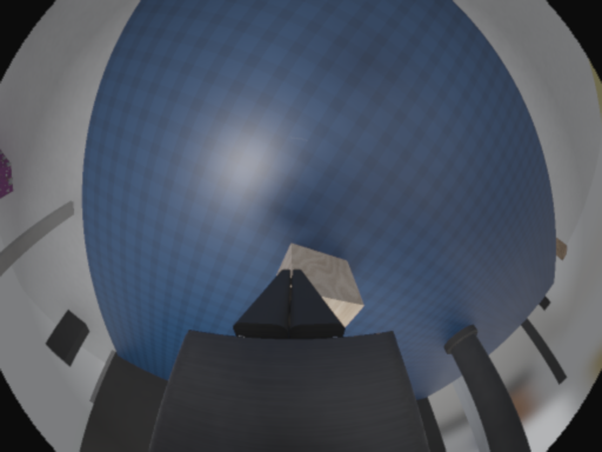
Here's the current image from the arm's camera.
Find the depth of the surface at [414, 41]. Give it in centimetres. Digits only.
10.2

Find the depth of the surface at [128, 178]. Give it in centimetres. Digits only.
14.1

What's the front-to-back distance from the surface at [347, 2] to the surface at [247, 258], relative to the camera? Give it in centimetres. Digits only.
9.8

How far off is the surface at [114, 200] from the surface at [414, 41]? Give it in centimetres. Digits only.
31.0

